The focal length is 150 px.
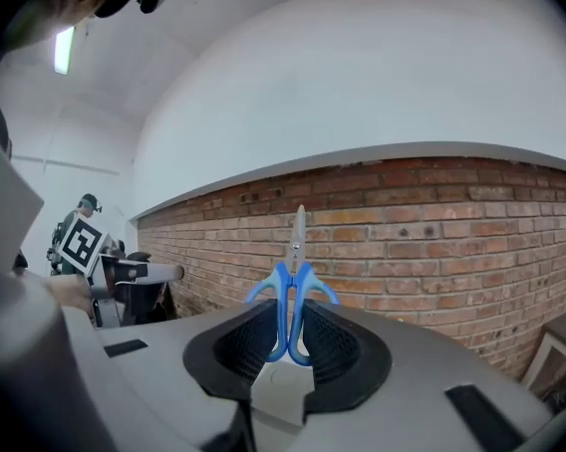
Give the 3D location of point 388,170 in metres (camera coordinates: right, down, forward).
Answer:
(0.343, -0.183, 0.411)

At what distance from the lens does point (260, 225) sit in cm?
65.0

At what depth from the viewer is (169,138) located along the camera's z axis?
0.951 meters

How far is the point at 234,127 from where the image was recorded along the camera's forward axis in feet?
1.828

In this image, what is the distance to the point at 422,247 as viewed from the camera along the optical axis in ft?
1.171

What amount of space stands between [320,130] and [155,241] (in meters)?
1.766

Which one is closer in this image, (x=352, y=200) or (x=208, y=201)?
(x=352, y=200)

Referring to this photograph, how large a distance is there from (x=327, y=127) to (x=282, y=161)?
167 mm

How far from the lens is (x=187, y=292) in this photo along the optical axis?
958 mm

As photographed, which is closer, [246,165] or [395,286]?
[395,286]

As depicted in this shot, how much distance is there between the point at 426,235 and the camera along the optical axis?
0.350 m

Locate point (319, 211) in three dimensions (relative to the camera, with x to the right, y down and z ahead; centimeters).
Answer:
(13.0, -5.2, 52.7)

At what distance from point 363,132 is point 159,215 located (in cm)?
171.8

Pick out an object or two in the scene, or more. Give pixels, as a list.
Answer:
- scissors (294, 269)

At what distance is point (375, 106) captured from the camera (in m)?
0.305

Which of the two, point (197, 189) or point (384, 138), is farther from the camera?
point (197, 189)

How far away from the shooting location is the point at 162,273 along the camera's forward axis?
19.5 cm

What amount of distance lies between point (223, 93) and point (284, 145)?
60.2cm
